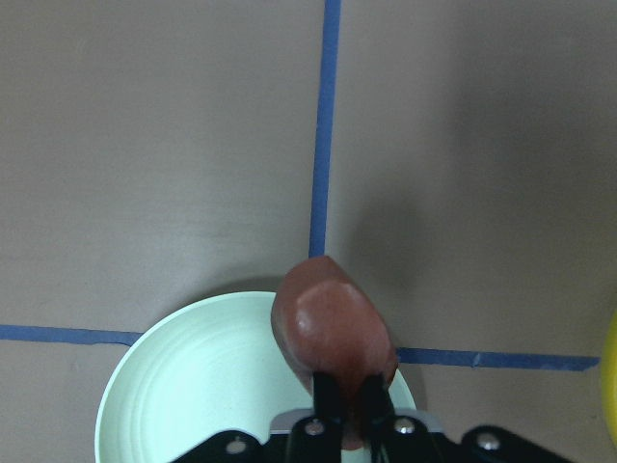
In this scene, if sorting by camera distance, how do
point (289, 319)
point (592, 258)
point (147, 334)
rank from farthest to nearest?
point (592, 258) → point (147, 334) → point (289, 319)

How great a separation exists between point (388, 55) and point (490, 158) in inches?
3.56

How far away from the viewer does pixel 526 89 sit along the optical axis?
0.905 ft

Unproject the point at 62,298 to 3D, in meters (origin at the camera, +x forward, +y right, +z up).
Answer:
(0.296, -0.165, -0.043)

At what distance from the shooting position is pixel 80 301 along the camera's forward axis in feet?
0.971

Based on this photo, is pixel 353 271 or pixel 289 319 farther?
pixel 353 271

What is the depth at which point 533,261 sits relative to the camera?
0.285 m

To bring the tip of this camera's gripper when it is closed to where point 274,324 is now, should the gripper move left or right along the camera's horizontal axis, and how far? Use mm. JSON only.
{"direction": "left", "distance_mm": 26}

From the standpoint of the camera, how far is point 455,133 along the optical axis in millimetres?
279

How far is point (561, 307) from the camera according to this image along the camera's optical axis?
286mm

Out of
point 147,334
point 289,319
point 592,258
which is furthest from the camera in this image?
point 592,258

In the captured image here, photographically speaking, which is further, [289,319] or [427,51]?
[427,51]

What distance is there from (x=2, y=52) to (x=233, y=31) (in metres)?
0.149

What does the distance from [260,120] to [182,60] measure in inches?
2.40

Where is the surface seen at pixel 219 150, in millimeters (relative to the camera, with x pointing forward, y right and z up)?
(285, -58, 52)

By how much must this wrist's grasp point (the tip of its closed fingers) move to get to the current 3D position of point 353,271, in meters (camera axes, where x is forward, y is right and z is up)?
(0.128, 0.015, 0.033)

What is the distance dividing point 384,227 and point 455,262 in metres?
0.051

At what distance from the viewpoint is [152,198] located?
0.947ft

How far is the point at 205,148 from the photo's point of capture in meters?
0.285

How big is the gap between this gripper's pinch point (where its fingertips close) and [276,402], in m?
0.146

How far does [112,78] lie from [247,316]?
0.565 feet

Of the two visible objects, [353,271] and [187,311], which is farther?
[353,271]

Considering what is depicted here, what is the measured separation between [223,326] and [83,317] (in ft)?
0.322

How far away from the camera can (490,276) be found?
28.6 centimetres

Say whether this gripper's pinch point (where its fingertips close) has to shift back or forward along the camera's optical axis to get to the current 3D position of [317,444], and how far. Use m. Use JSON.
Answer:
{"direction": "back", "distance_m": 0.052}

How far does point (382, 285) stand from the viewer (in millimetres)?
289

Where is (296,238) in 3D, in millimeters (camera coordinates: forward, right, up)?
(289, -9, -3)
